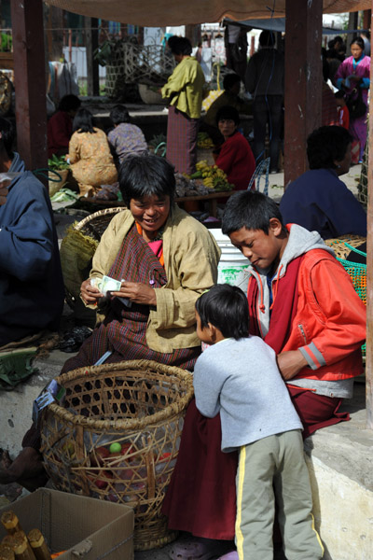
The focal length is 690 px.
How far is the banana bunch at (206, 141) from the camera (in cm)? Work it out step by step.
Opposite edges: (203, 132), (203, 149)
Physical size: about 24.0 cm
Size in the image = 149 - 132 = 17 px
Depth = focal length * physical size / size in the image = 690 * 24.0 / 17 = 974.1 cm
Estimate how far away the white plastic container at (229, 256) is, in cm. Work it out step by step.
Opposite edges: (210, 228), (245, 291)
Physical size: about 36.2 cm
Size in the image = sqrt((245 - 210)^2 + (291 - 228)^2) = 72 px
Depth = focal length * physical size / size in the image = 690 * 36.2 / 72 = 346.9 cm
